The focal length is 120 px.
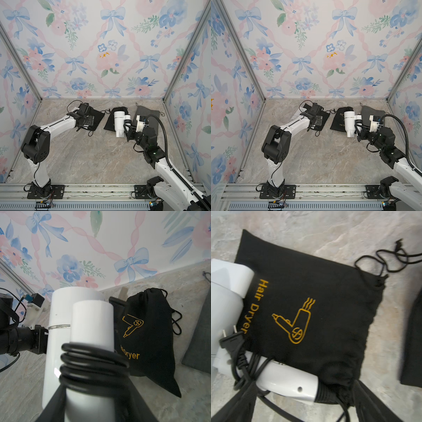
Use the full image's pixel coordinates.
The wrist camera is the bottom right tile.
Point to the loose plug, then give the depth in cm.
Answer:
(231, 338), 13.2 cm

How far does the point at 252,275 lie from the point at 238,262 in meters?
0.05

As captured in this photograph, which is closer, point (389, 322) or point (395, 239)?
point (389, 322)

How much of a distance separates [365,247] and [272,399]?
0.908 feet

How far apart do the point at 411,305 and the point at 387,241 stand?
113 millimetres

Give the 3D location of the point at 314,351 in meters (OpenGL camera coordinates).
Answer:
(-0.004, -0.047, -0.166)

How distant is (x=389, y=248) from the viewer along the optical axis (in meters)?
0.22

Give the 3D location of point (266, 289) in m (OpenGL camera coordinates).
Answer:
(-0.085, 0.042, -0.191)

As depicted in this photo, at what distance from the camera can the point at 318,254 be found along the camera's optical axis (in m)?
0.21

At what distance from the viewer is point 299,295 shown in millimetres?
190

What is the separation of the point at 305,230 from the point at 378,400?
0.837 feet

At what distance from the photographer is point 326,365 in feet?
0.54

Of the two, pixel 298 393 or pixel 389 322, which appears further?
pixel 389 322

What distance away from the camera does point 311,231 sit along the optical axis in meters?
0.22

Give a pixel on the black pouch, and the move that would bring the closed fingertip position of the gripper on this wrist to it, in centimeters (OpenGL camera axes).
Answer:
[312, 293], offset (0.1, 8.7, -9.6)

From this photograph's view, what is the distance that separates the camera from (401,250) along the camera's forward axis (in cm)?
21.8

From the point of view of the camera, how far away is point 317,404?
166mm

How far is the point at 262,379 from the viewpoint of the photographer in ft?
0.44
